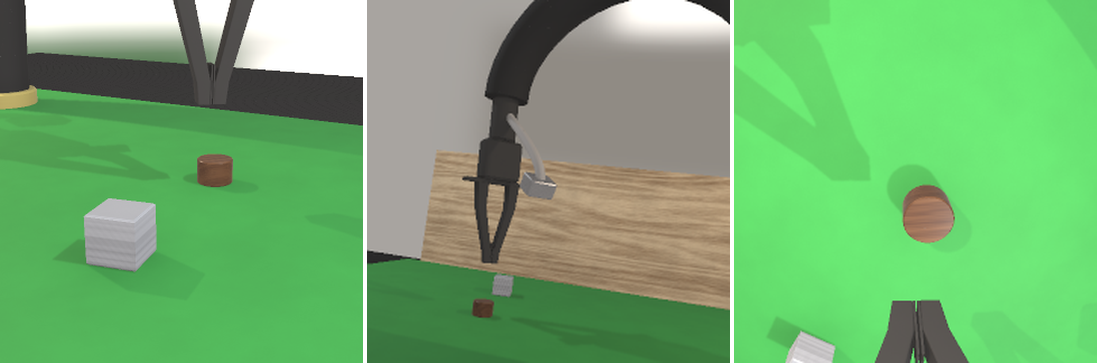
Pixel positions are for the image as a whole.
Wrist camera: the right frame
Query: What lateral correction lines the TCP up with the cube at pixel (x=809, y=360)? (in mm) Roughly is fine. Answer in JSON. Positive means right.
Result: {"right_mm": -81}
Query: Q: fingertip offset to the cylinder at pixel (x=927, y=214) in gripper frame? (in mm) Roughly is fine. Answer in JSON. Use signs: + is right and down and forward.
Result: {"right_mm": 9, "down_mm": -24, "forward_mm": 54}
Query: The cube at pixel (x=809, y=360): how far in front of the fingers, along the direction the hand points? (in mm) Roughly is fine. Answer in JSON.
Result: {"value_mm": 42}
